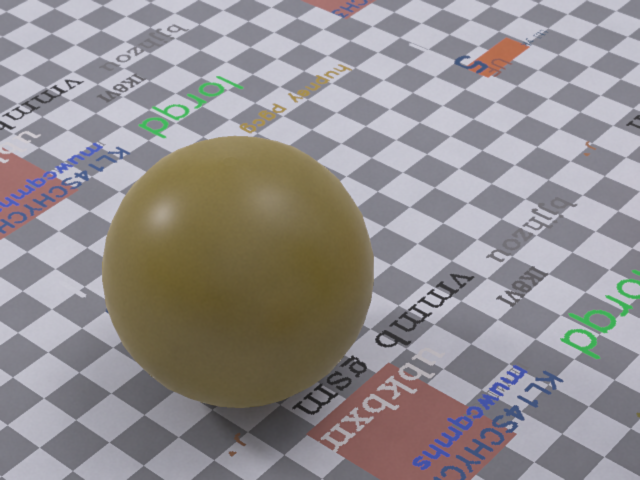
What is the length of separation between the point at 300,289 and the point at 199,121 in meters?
0.164

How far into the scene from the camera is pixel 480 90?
1.740 feet

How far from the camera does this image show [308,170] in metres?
0.384

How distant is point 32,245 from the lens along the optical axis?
469 mm

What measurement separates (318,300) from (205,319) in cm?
2.9

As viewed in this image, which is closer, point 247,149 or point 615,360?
point 247,149

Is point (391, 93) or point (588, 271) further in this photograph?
point (391, 93)

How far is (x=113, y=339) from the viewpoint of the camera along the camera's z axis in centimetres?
43.4

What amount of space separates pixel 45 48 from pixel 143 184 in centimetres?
19.2

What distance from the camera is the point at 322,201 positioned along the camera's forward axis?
37.8cm

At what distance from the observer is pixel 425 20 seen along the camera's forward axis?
56.8 centimetres

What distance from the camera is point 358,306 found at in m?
0.385

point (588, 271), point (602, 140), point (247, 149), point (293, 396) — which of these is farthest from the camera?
point (602, 140)

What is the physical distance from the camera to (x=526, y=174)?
0.491 metres

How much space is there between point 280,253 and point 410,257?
10.0 centimetres

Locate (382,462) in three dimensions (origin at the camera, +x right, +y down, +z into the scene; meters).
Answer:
(0.016, 0.059, 0.395)

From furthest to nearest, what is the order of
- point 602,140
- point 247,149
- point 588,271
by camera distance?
1. point 602,140
2. point 588,271
3. point 247,149

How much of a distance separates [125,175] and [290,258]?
14.3cm

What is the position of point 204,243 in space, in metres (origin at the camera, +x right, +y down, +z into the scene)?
(-0.028, 0.001, 0.366)

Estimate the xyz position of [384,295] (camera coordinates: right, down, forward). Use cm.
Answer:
(1.9, 1.7, 44.6)

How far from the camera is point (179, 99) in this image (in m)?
0.531

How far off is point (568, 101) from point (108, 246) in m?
0.203
